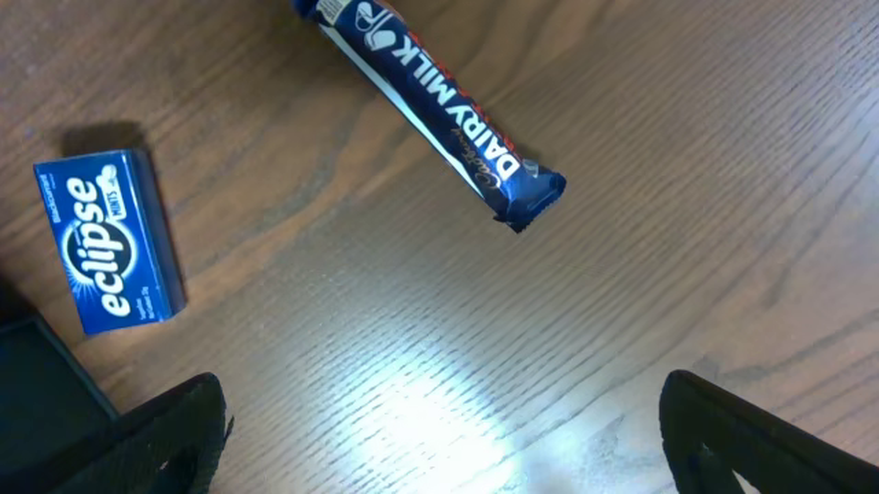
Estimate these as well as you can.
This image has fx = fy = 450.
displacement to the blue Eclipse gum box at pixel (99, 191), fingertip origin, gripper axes left by 0.144 m, up by 0.014 m and forward by 0.108 m
